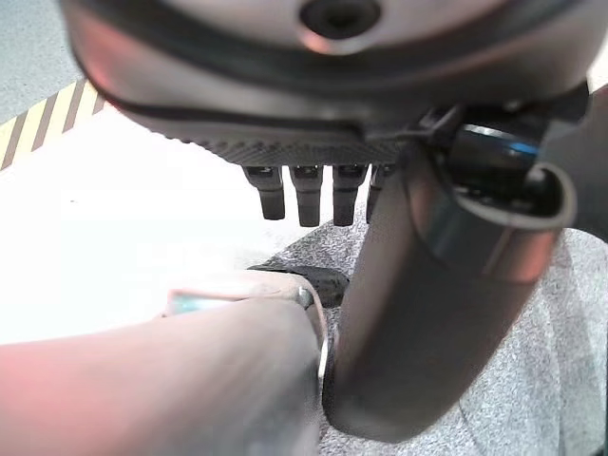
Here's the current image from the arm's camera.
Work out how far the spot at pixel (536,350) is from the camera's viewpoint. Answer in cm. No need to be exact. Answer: roughly 55 cm
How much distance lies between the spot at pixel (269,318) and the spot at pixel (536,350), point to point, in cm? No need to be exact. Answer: roughly 62 cm
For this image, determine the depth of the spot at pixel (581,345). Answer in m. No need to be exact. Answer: roughly 0.57 m
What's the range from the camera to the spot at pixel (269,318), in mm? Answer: roughly 159 mm
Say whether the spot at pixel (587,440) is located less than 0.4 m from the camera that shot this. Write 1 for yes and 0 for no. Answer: 0
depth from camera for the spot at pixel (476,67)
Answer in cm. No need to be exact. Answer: roughly 6 cm
